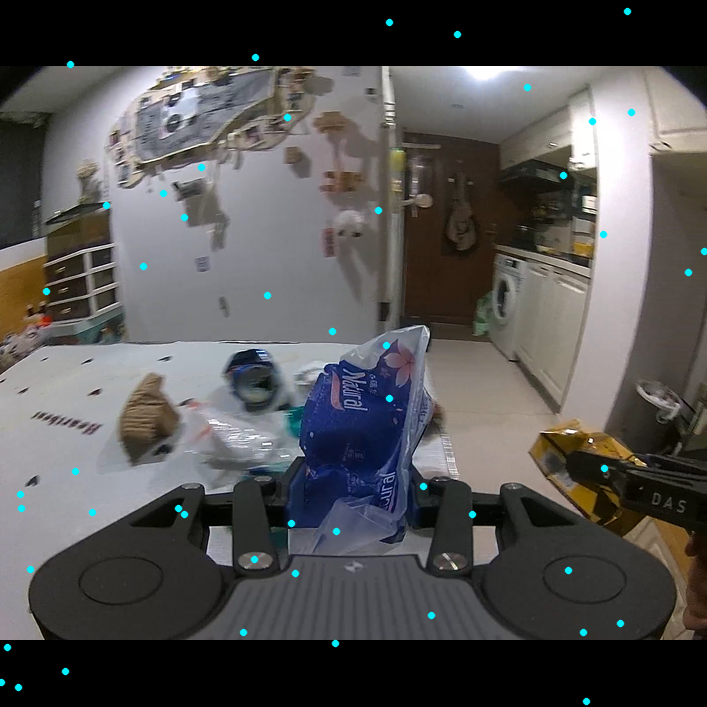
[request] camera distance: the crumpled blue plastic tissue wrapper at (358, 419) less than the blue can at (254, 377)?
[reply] Yes.
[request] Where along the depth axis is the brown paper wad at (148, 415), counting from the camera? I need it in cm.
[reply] 35.0
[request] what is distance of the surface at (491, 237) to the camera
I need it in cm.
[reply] 276.7
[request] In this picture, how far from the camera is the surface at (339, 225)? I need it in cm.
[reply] 96.3
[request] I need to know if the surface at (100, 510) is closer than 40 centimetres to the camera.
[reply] Yes.
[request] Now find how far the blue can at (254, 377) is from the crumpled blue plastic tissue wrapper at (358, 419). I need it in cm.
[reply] 32.1
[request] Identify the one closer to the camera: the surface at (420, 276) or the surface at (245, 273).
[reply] surface at (245, 273)
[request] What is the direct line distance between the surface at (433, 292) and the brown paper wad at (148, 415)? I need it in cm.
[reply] 307.5
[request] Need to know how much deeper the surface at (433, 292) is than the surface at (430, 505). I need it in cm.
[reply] 297.6
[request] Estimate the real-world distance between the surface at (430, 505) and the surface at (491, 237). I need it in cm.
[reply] 333.6
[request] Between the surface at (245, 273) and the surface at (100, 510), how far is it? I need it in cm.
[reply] 102.4
